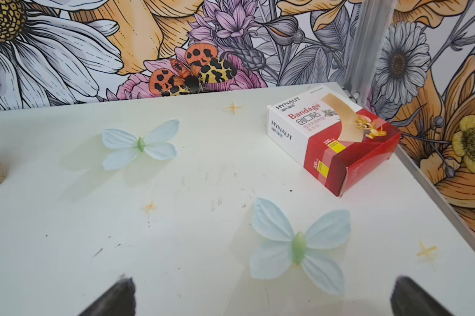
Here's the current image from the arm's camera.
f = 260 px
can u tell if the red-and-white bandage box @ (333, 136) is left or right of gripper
The red-and-white bandage box @ (333, 136)? right.
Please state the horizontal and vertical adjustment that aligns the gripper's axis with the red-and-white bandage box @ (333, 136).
Go 0.079 m right and 0.044 m down.
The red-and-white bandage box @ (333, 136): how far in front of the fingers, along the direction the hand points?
Around 0.209 m forward.
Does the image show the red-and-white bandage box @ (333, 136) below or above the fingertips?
In the image, the red-and-white bandage box @ (333, 136) is above the fingertips.
